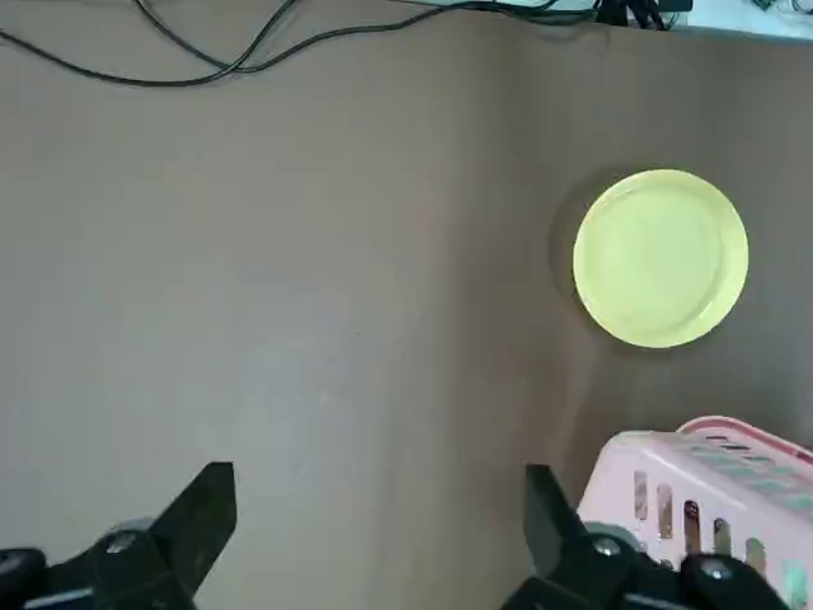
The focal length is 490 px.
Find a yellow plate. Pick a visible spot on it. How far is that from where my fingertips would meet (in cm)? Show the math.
Where the fingertips would meet: at (382, 472), depth: about 15.6 cm
Yellow plate: at (661, 258), depth: about 52.9 cm
Ahead = object depth - fingertip depth = 52.9 - 15.6 = 37.3 cm
Right of the fingertips: about 28.1 cm
Down from the fingertips: about -10.8 cm
Distance = sqrt(ahead^2 + right^2 + down^2) = sqrt(37.3^2 + 28.1^2 + (-10.8)^2) = 47.9 cm
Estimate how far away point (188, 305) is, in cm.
52.9
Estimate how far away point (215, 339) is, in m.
0.531
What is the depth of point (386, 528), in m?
0.546
